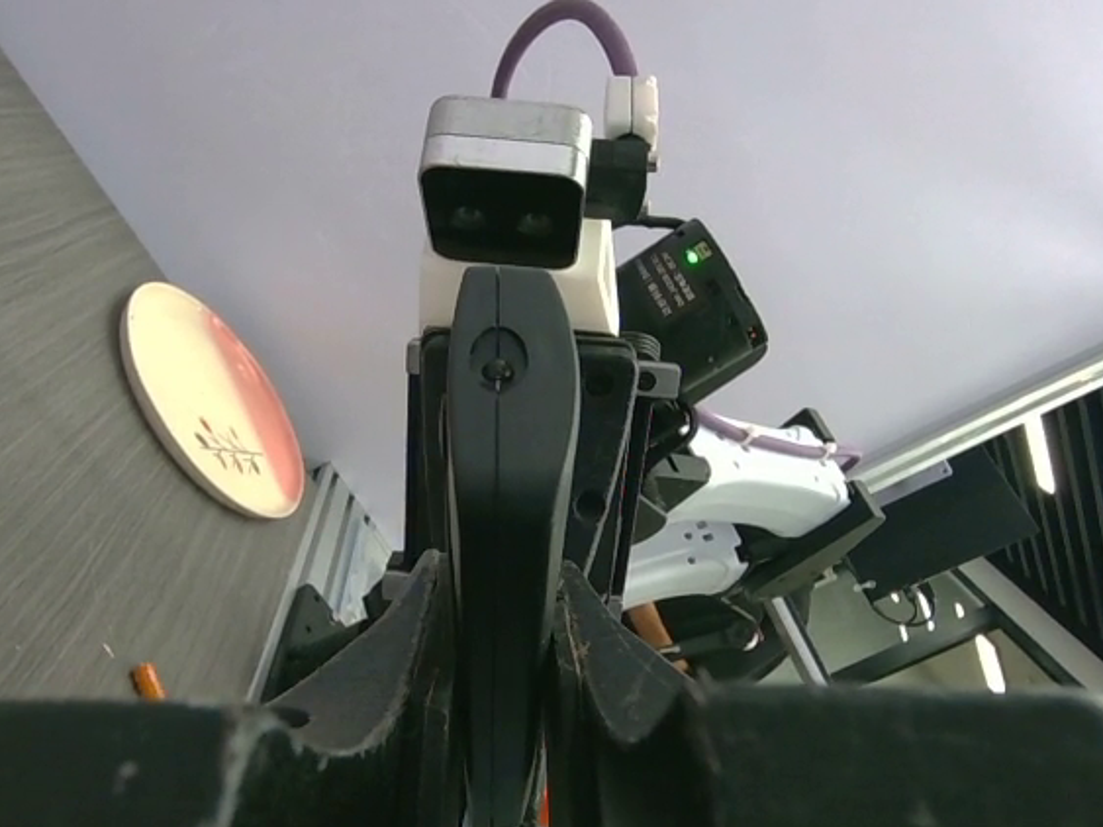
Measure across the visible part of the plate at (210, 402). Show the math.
Real span ~ 20.5 cm
Edges: (135, 291), (285, 516)
Apparent span = sqrt((285 - 135)**2 + (516 - 291)**2) = 270 px
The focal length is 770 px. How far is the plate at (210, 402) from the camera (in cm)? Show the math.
Depth = focal length * real span / apparent span = 770 * 20.5 / 270 = 58.5 cm
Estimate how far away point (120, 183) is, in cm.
64.5
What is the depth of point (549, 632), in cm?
9.8
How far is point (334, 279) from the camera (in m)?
0.71
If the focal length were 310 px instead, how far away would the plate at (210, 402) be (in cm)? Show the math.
Depth = focal length * real span / apparent span = 310 * 20.5 / 270 = 23.5 cm
